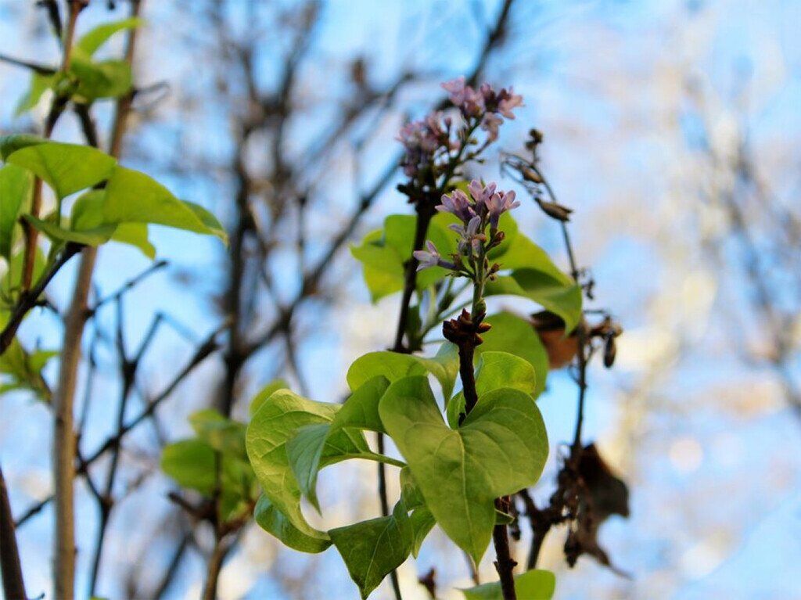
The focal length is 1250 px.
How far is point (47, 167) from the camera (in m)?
0.473
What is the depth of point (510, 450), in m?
0.358
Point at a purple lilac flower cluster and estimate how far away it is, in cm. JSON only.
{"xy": [441, 128], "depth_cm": 49.8}
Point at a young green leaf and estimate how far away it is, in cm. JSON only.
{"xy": [467, 455], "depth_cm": 35.6}
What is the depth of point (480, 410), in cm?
37.6
